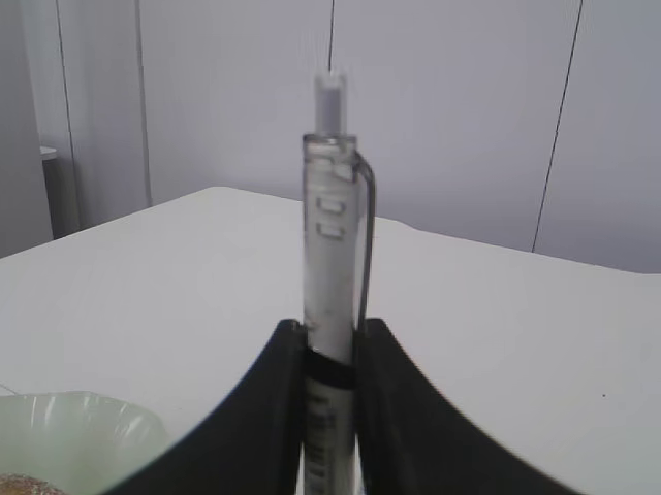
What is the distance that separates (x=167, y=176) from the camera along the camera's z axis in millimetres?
1166

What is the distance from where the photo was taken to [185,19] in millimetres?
1016

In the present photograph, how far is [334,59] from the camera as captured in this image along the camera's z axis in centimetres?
91.2

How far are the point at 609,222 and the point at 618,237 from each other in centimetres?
2.8

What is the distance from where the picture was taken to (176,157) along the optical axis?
3.725ft

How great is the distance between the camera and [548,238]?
85.1 cm

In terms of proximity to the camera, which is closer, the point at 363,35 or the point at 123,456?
the point at 123,456

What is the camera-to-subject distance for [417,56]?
852 mm

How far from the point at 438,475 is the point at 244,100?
100.8 centimetres

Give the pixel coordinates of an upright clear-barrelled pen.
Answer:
(332,237)

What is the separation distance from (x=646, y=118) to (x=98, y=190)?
4.147 ft

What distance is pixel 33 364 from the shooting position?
18.56 inches

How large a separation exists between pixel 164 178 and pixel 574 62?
865 millimetres

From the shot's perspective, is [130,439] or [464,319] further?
[464,319]

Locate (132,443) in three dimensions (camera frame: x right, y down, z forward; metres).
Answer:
(-0.129, 0.140, 0.330)

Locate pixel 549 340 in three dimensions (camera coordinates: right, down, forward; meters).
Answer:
(0.230, 0.119, 0.539)

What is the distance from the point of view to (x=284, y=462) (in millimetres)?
77

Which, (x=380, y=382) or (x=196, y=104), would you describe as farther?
(x=196, y=104)
